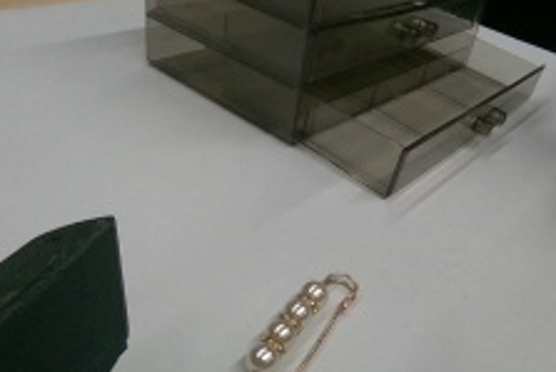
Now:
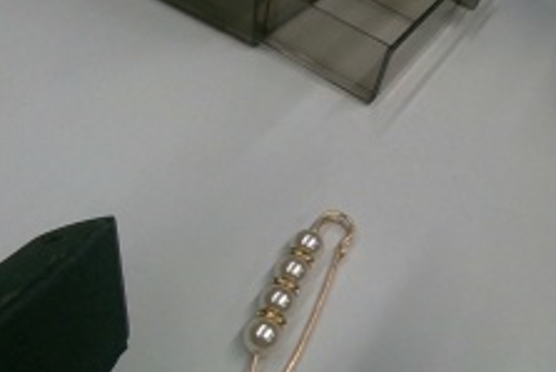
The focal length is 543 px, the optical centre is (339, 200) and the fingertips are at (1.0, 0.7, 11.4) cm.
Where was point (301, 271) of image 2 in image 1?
[304, 312]
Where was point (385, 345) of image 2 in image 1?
out of view
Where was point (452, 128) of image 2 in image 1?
[458, 226]
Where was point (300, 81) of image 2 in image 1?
[328, 175]
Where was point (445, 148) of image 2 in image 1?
[450, 240]
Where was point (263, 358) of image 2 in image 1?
out of view
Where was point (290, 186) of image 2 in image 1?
[305, 251]
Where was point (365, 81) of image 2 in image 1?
[384, 179]
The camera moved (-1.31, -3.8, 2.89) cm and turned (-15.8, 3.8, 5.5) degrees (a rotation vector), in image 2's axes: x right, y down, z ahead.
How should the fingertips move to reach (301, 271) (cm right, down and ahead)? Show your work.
Match in image 1: (304, 312)
Lens distortion: small
Without the rotation = (304, 312) rotated by (15.8, -3.8, -5.5) degrees = (272, 166)
Parallax in y = 166 - 271 = -105 px
Pixels from centre = 166 - 200 = -34 px
Depth = (focal length * move down - pixels from centre * move ahead) / parallax = (543 * (-3.8) - (-34) * 2.89) / (-105) = (-2063.4 - (-98.26)) / (-105) = -1965.14 / (-105) = 18.7 cm
Right of the camera = (x - centre x) * depth / focal length = (301 - 339) * 18.7 / 543 = -1.3 cm
Down from the camera = (y - centre y) * depth / focal length = (271 - 200) * 18.7 / 543 = 2.4 cm
Offset = (right, down, depth) - fingertips = (-1.3, 2.4, 18.7) - (1.0, 0.7, 11.4) = (-2.3, 1.7, 7.3) cm
If I closed now, would that point be between the fingertips? no
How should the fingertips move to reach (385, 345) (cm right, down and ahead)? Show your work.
Match in image 1: out of view, so can't triangulate
Depth by eye: about 18.4 cm
Right of the camera = (x - centre x) * depth / focal length = (385 - 339) * 18.4 / 543 = 1.6 cm
Down from the camera = (y - centre y) * depth / focal length = (345 - 200) * 18.4 / 543 = 4.9 cm
Offset = (right, down, depth) - fingertips = (1.6, 4.9, 18.4) - (1.0, 0.7, 11.4) = (0.6, 4.2, 7.0) cm
If I closed now, would that point be between the fingertips? no
